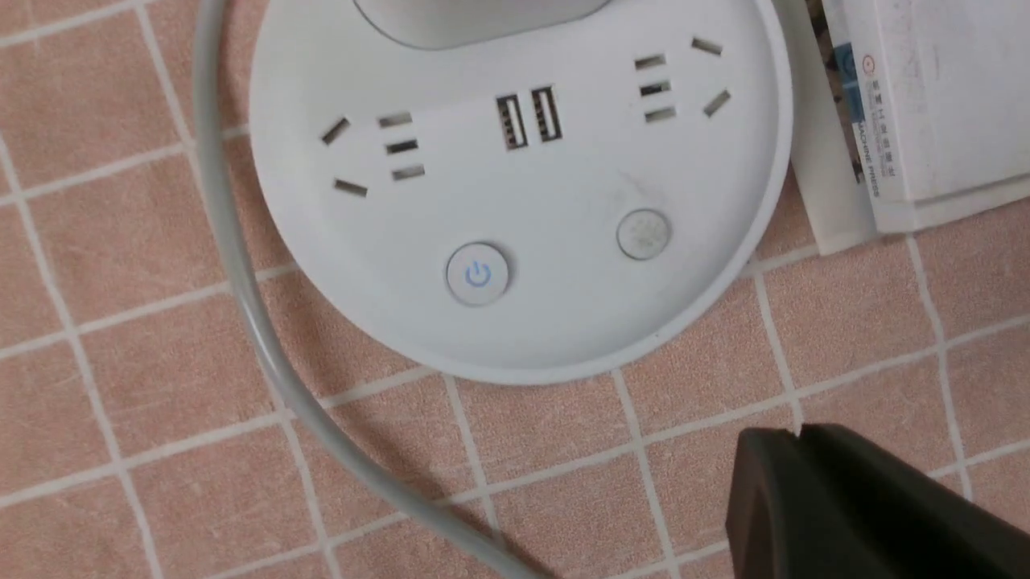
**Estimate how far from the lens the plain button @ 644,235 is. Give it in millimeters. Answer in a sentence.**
The plain button @ 644,235 has a depth from the camera of 181mm.

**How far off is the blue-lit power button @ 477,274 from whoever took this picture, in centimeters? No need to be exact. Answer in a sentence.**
From the viewpoint of this photo, the blue-lit power button @ 477,274 is 18cm away.

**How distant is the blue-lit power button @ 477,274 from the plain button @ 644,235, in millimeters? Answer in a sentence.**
Taking depth into account, the plain button @ 644,235 and the blue-lit power button @ 477,274 are 43mm apart.

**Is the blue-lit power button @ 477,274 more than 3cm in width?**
No.

